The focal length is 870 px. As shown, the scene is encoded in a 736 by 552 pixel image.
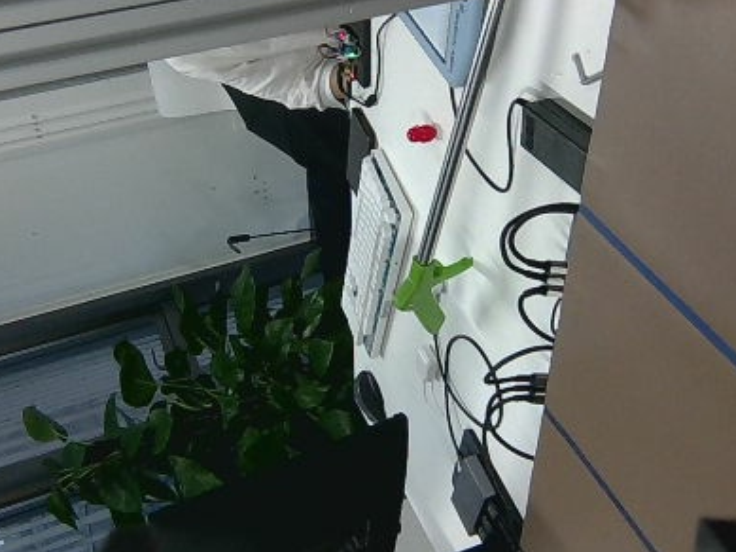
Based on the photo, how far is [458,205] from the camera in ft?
3.48

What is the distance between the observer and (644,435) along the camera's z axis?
693 mm

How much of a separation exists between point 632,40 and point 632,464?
0.35m

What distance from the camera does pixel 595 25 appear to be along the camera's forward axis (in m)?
0.71

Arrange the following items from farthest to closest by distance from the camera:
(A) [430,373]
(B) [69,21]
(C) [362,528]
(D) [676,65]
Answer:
1. (A) [430,373]
2. (C) [362,528]
3. (D) [676,65]
4. (B) [69,21]

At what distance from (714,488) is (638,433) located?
0.08 metres

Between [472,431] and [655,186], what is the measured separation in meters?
0.70

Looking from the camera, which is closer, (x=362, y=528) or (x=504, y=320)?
(x=504, y=320)

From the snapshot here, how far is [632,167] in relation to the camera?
0.60m

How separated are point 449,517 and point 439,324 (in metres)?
0.44

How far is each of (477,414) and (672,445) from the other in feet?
1.80

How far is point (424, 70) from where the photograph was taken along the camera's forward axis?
1.04 meters

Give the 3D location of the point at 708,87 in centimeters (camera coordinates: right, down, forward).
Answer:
(20.1, -11.1, 51.2)

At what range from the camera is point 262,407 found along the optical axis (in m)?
3.02

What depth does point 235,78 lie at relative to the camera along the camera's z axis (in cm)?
161.1

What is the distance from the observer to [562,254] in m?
0.85

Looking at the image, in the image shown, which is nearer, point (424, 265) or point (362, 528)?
point (424, 265)

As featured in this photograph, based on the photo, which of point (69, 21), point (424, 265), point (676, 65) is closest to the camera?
point (69, 21)

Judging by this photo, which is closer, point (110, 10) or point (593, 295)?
point (110, 10)

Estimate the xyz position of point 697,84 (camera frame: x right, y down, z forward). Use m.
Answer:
(0.197, -0.115, 0.520)

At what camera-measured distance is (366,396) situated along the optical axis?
1628 mm

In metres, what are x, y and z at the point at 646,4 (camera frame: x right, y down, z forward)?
(0.173, -0.169, 0.537)

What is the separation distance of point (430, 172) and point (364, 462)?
36.8 cm
